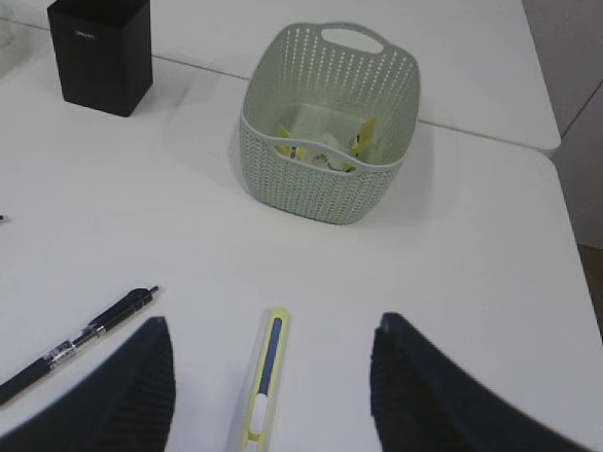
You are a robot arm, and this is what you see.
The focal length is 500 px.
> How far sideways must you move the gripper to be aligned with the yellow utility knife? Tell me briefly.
Looks like 0.7cm left.
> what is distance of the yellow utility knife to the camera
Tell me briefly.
It's 33.3cm away.
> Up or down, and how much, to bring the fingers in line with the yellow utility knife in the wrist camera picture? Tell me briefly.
Go 18.9cm down.
